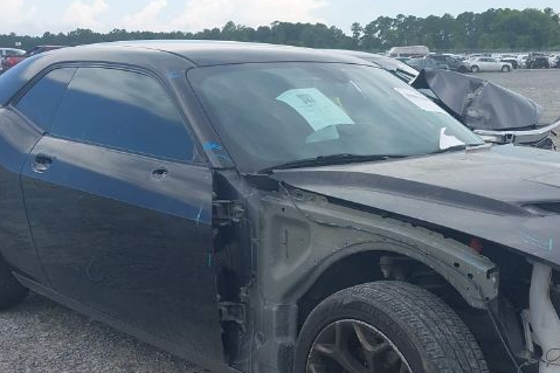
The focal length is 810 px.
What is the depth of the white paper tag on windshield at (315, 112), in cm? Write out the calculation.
Opposite edges: (276, 99), (354, 123)
Physical span ~ 36.8 cm
Span in the image = sqrt((354 - 276)**2 + (123 - 99)**2) = 82 px
Depth = focal length * physical span / span in the image = 810 * 36.8 / 82 = 363.5 cm
